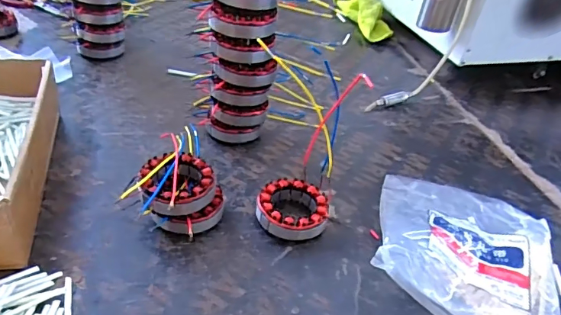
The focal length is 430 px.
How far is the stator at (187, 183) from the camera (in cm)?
49.3
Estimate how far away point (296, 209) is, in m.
0.52
